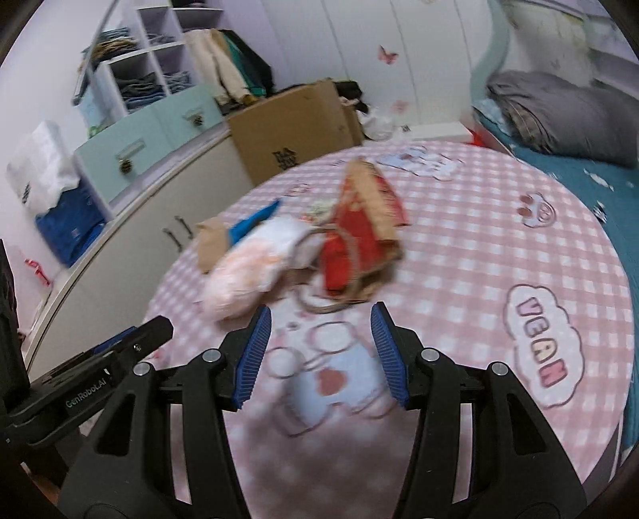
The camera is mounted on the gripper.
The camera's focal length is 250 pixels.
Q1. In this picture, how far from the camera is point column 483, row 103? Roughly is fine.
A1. 42in

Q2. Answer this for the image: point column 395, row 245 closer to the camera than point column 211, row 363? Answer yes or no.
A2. no

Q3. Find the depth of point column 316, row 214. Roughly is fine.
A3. 12in

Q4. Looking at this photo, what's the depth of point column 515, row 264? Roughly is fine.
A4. 6in

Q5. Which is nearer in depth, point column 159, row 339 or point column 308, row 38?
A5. point column 159, row 339

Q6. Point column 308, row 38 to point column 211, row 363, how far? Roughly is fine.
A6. 68in

